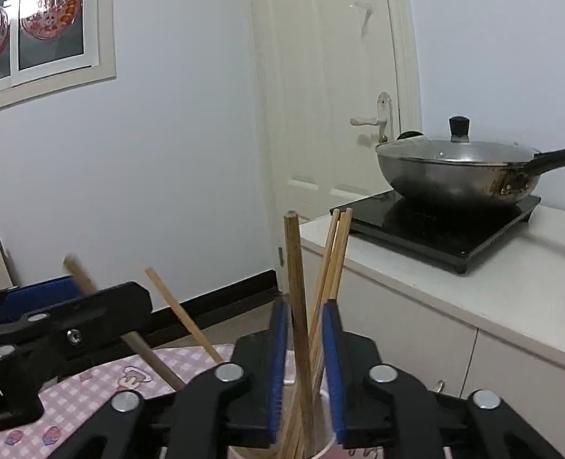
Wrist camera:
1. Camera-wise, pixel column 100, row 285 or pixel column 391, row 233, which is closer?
The closer one is pixel column 391, row 233.
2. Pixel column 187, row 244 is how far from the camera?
The camera is 1.67 m from pixel column 187, row 244.
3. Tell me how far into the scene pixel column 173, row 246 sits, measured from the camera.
Looks like 1.63 m.
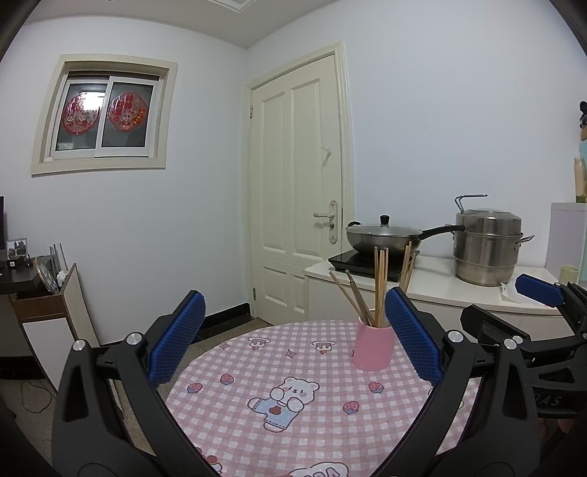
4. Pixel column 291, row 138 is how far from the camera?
The camera is 1.47 m from pixel column 291, row 138.
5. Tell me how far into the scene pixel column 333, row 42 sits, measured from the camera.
Looks like 1.14 m.
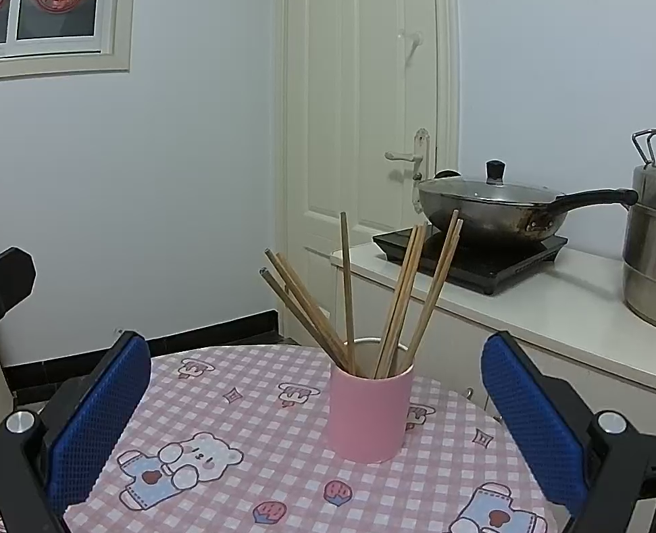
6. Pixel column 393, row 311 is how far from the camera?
The camera is 0.43 m from pixel column 393, row 311.
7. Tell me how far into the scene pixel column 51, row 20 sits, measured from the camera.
Looks like 1.19 m.
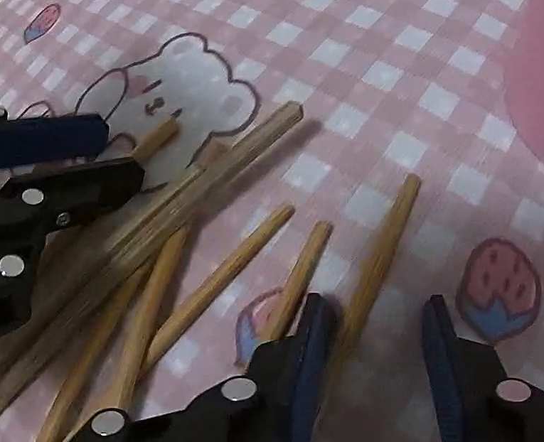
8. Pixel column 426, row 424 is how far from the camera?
The camera is 0.11 m from pixel column 426, row 424.
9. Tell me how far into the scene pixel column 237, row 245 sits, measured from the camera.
Looks like 0.14 m.
